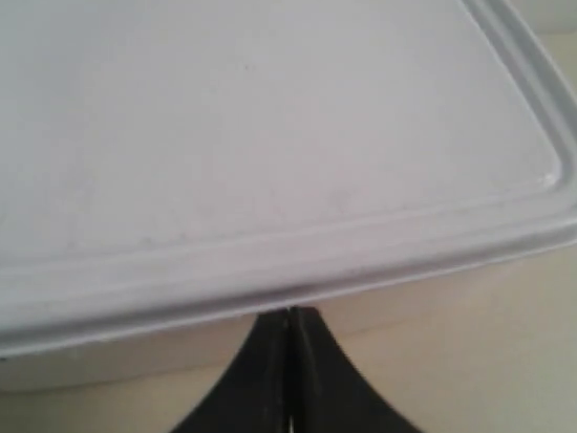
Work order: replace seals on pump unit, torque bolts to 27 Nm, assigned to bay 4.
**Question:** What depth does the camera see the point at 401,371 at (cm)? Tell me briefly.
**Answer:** Around 16.9 centimetres.

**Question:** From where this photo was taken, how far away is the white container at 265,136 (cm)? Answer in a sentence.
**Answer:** The depth is 13.1 centimetres.

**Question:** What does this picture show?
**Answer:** It is a blurry close-up of a white, rimmed, tray-like object over a beige surface, with dark gripper fingers at the bottom edge.

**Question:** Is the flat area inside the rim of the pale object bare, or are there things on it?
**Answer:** The visible part of it is bare.

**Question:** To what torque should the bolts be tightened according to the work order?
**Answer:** The bolts should be tightened to 27 Nm.

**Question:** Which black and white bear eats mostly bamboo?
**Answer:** The giant panda

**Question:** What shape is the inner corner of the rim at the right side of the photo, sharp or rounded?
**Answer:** The inner corner is rounded.

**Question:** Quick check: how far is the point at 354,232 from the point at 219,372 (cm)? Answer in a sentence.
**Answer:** It comes to 7.1 centimetres.

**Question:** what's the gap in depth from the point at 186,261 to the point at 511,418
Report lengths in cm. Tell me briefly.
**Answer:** Roughly 5.9 centimetres.

